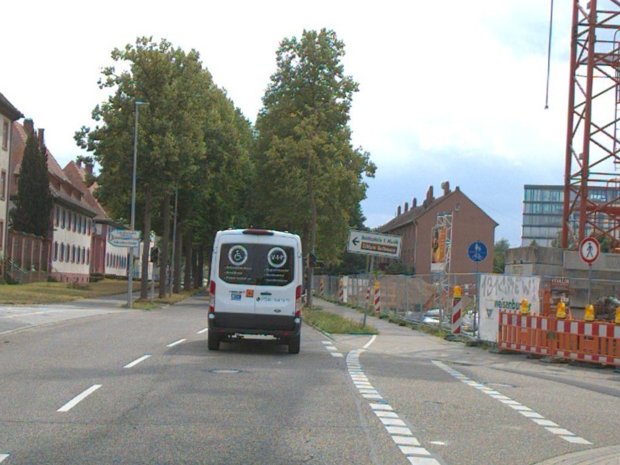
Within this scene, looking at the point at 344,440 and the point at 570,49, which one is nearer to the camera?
the point at 344,440

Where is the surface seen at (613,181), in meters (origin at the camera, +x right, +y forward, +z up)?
(9.33, 33.56, 1.47)

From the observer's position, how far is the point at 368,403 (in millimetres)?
13455

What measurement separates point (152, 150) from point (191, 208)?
77.5 ft

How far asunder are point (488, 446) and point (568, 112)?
26.3 meters

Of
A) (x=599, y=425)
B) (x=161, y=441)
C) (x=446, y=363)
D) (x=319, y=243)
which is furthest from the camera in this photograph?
(x=319, y=243)

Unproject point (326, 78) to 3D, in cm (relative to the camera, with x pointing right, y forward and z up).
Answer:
(102, 6946, 943)

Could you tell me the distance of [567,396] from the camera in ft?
54.6

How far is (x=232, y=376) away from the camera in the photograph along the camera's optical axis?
16.7 meters

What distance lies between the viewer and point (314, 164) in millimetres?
61126

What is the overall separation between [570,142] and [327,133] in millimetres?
27197

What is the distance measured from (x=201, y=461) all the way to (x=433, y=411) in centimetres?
512

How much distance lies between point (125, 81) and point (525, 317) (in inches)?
1246

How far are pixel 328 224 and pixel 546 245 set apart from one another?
36812 millimetres

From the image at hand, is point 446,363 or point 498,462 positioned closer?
point 498,462

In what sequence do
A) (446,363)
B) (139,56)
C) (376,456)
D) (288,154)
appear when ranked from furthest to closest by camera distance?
1. (288,154)
2. (139,56)
3. (446,363)
4. (376,456)

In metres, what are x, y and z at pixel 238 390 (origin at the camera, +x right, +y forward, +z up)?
(-0.99, 14.52, -2.06)

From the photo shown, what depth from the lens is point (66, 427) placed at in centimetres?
1045

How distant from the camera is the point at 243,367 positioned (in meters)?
18.2

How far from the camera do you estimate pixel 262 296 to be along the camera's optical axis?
2171cm

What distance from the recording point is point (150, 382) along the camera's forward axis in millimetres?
15336

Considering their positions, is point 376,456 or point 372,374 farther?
point 372,374

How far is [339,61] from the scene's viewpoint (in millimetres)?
69786
